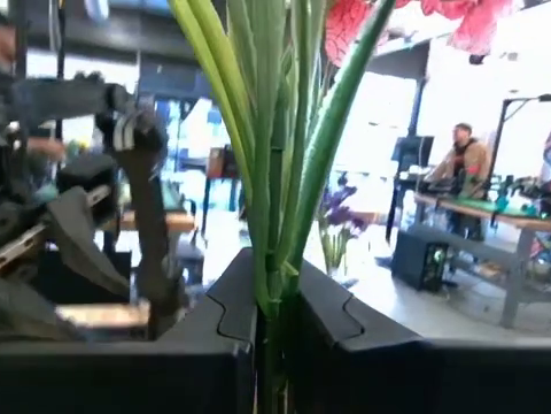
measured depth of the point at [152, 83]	4.29 m
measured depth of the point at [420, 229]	3.65 m
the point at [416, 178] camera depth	4.06 m
